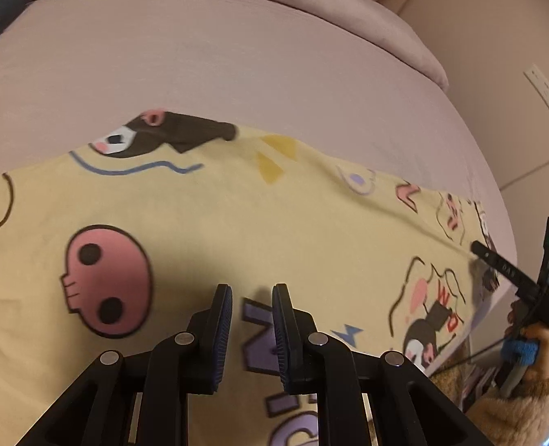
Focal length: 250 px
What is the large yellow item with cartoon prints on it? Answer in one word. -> Blanket
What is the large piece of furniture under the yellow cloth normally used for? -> Sleeping or resting
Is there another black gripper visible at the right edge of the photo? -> Yes, at the right edge
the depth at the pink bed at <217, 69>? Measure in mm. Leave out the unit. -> 191
